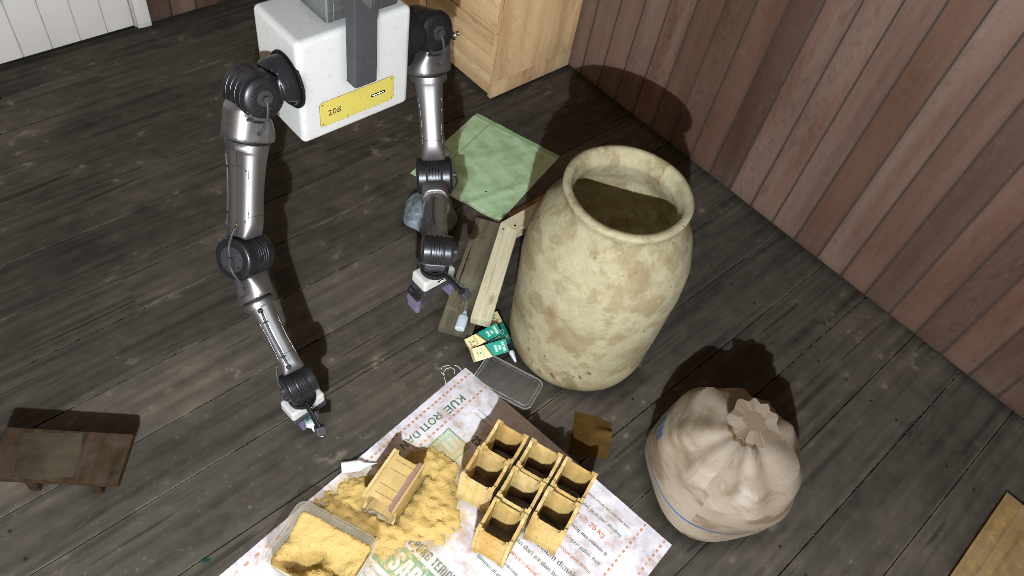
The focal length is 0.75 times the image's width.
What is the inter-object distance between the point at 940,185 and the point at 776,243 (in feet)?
1.881

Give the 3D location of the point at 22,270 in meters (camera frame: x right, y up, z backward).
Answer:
(-1.372, 0.049, -2.163)

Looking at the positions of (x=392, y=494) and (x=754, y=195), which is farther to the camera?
(x=754, y=195)

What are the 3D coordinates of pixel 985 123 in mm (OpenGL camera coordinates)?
(1253, 435, -2043)

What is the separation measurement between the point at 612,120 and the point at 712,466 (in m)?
1.561

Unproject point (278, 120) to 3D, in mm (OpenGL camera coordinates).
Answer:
(-814, 584, -2689)

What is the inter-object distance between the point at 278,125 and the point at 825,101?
1.795 m

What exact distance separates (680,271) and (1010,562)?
1188 millimetres

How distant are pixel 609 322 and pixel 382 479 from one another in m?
0.664

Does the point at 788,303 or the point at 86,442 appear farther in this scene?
the point at 788,303

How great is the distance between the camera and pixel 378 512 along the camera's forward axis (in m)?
1.878

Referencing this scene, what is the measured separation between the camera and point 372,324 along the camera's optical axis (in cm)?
222.1

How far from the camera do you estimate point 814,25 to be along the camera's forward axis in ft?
7.462

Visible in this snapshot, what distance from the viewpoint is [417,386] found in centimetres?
211.7

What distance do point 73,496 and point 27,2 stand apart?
1739 millimetres

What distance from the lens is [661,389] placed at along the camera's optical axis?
2227 millimetres

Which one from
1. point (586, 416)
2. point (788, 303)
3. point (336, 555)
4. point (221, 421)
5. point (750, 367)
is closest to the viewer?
point (336, 555)

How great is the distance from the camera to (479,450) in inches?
73.77

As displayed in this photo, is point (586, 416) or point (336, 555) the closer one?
point (336, 555)

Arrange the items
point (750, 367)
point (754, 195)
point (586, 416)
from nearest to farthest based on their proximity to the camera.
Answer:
point (586, 416)
point (750, 367)
point (754, 195)

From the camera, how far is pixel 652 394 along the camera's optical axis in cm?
221.2

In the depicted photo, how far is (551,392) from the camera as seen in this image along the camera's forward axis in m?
2.167

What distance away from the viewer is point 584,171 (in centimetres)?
190.6
